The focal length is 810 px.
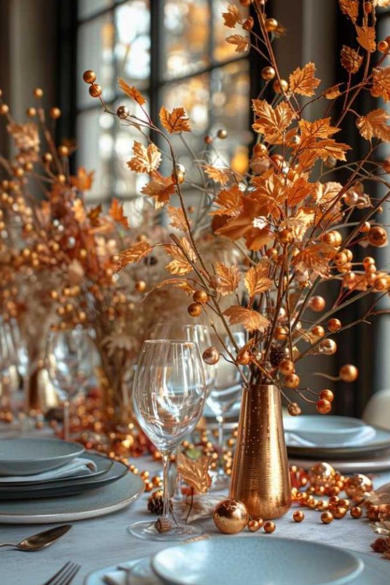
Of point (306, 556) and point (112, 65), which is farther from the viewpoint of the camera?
point (112, 65)

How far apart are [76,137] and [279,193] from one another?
3.46 meters

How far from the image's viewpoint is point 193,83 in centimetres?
321

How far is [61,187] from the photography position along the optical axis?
150cm

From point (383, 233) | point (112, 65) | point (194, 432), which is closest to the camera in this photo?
point (383, 233)

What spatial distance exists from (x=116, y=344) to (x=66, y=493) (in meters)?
0.52

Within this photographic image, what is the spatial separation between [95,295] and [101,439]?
26 cm

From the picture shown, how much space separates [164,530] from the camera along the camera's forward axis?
2.80ft

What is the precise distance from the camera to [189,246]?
0.92 m

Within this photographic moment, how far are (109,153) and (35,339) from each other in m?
2.05

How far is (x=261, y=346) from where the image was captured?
0.92 m

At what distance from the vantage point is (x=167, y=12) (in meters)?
3.41

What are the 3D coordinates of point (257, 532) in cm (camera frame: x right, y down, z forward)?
(7, 26, 88)

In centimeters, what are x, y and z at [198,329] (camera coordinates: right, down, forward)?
(0, 5, 110)

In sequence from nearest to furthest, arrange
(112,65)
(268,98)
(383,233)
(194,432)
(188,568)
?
(188,568), (383,233), (194,432), (268,98), (112,65)

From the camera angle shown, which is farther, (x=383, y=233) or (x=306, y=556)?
(x=383, y=233)

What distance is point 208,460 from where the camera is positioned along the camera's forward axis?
941 mm

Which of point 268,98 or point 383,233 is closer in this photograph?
point 383,233

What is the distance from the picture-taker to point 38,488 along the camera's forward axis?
903 mm

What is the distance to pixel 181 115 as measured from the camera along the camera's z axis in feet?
2.66

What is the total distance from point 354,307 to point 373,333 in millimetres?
95

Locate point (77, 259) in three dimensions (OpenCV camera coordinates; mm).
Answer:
(-218, -61, 1497)

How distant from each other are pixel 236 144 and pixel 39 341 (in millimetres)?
1595
